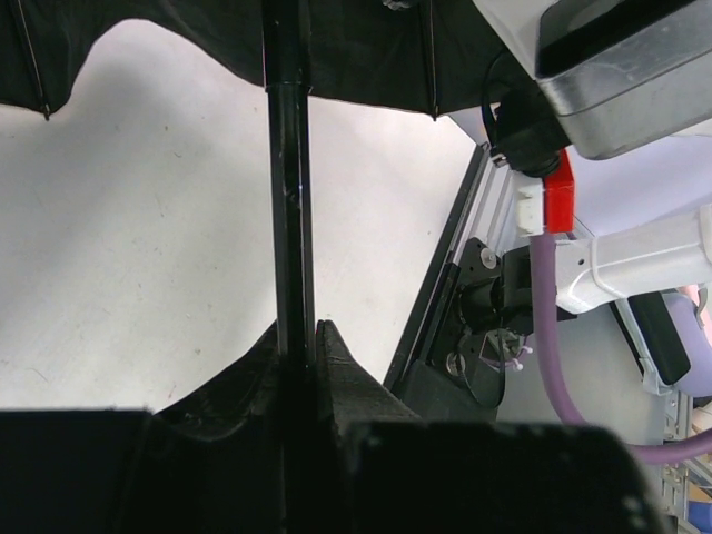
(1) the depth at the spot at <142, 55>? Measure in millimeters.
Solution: 472 millimeters
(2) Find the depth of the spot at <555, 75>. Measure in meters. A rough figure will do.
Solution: 0.10 meters
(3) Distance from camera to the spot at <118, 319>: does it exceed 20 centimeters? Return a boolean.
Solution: true
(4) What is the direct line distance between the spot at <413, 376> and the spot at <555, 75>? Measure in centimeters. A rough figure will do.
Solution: 49 centimeters
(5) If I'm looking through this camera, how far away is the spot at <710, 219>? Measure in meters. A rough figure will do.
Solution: 0.39 meters
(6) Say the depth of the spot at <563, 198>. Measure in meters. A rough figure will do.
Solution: 0.12 meters
